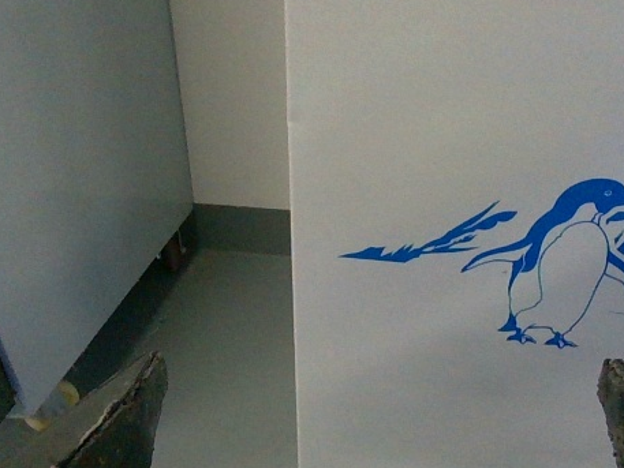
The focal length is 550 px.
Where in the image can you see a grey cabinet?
(32, 130)

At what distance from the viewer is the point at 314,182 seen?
35.9 centimetres

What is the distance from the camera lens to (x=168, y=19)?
89.6 centimetres

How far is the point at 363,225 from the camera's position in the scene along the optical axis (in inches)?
14.45

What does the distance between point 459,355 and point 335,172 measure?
16.8 centimetres

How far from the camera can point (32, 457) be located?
0.230 ft

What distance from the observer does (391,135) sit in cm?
33.3

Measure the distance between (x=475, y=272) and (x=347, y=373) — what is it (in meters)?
0.14

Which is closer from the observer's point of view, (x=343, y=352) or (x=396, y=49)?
(x=396, y=49)

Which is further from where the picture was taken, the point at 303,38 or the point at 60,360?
the point at 60,360

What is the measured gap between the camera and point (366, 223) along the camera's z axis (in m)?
0.36

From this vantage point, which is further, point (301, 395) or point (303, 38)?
point (301, 395)

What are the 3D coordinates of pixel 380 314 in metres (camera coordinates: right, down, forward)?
(0.051, 0.060, 0.399)

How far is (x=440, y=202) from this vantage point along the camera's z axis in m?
0.34

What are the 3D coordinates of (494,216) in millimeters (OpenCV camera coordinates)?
(116, -11, 341)

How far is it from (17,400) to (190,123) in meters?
0.56

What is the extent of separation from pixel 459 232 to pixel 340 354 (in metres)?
0.14

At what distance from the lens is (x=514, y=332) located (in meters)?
0.38
